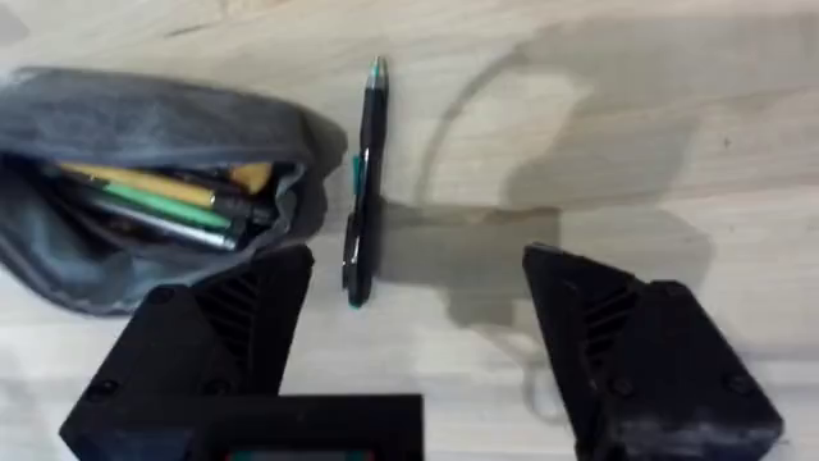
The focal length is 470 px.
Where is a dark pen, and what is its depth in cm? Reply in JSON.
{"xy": [362, 179], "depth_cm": 26.5}
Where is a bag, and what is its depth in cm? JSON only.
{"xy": [141, 128], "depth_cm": 21.4}
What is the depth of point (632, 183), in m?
0.237
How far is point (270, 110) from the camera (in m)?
0.250
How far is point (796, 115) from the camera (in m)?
0.214
